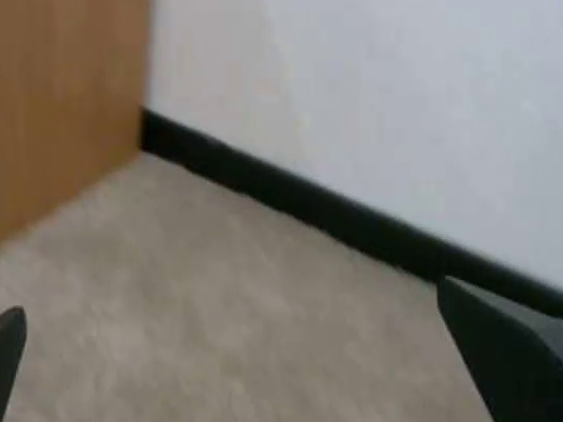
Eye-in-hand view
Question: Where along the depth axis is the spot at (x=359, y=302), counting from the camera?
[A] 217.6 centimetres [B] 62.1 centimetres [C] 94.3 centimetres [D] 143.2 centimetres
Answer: B

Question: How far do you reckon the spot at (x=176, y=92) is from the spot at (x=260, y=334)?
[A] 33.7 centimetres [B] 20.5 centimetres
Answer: A

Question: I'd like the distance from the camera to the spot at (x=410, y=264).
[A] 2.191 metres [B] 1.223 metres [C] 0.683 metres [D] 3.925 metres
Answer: C

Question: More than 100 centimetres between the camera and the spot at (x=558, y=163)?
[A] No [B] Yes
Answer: A

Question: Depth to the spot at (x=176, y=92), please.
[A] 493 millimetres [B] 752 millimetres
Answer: B

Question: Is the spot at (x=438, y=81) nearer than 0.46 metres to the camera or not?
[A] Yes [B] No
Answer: B

